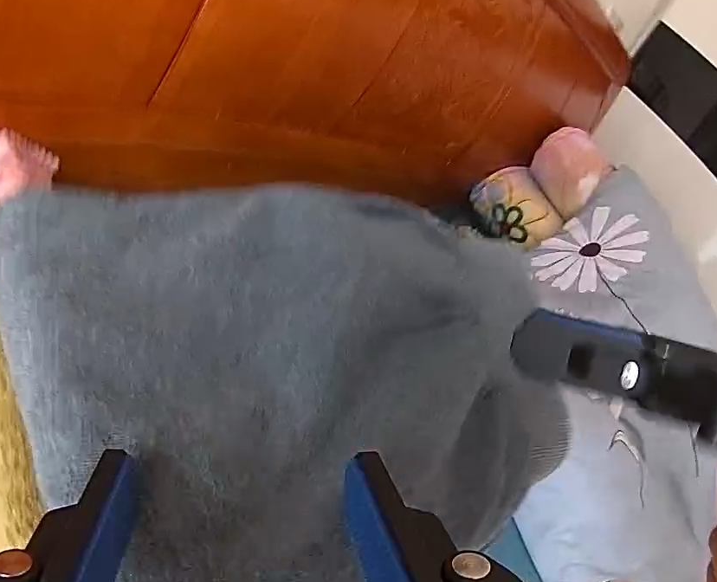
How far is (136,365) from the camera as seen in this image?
0.15m

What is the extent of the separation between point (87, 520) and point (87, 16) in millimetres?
506

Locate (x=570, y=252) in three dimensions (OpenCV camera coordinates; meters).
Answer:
(0.421, -0.077, 0.998)

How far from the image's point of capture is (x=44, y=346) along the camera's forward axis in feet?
0.48

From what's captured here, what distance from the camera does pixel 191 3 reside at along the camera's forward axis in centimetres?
48.1

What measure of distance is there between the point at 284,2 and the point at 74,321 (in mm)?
514

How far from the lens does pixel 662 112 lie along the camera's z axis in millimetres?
1443

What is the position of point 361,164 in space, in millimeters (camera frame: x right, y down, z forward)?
(10, -209, 878)

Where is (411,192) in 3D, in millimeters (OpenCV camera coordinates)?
(110, -193, 1051)

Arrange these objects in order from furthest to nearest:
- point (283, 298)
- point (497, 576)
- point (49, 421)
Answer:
point (283, 298) → point (49, 421) → point (497, 576)

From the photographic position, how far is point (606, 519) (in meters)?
0.63

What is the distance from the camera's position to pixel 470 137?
100.2cm

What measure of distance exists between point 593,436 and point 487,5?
64.2cm

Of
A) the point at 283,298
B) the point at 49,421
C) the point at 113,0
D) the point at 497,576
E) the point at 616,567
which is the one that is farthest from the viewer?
the point at 616,567

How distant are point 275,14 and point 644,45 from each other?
1.45m

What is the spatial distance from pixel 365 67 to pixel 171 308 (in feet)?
2.03

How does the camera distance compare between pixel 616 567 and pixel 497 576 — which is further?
pixel 616 567

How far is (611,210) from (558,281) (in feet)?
0.65

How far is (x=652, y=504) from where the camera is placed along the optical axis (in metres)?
0.86

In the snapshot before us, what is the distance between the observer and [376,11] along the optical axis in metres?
0.63

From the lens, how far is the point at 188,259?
0.19 meters

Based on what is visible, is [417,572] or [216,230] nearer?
[417,572]

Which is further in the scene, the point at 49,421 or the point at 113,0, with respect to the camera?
the point at 113,0
